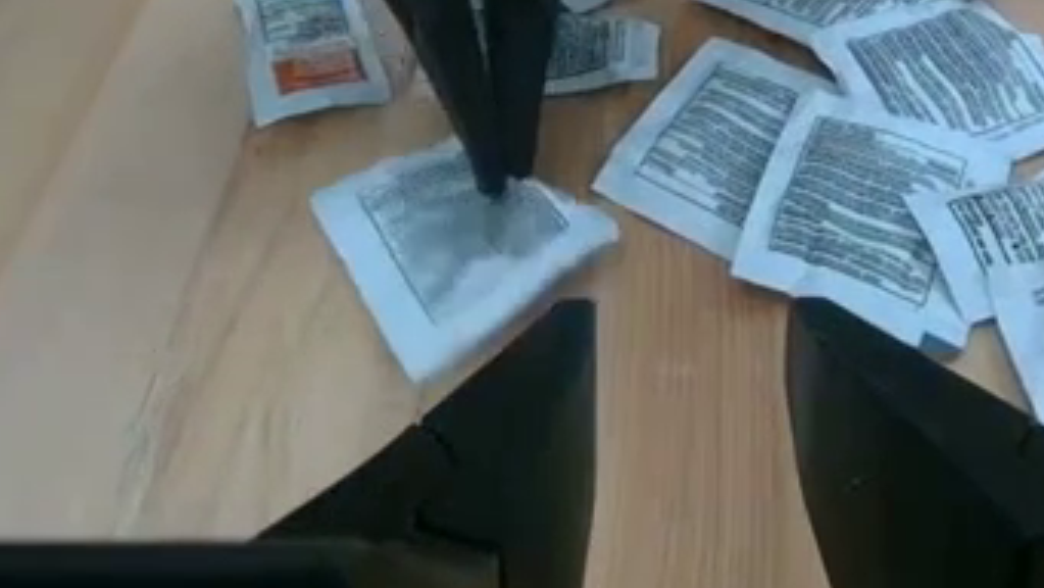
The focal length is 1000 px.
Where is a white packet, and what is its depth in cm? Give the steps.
Pixel: (454, 255)
Edges: (362, 293), (548, 187)
Apparent size = √((548 - 362)² + (293 - 187)²) = 214 px
Physical size ≈ 4.6 cm
Depth = focal length × physical size / apparent size = 1000 × 4.6 / 214 = 21.5 cm
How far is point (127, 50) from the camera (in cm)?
26.4
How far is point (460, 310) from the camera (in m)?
0.20
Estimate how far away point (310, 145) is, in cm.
23.7
